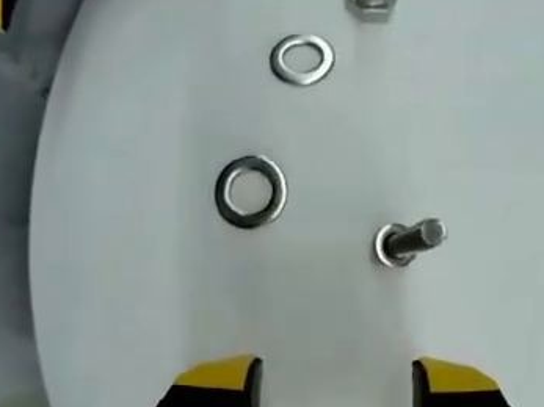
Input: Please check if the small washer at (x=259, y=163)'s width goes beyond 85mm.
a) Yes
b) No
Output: b
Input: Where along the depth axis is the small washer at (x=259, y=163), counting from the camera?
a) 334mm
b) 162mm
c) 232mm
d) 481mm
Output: b
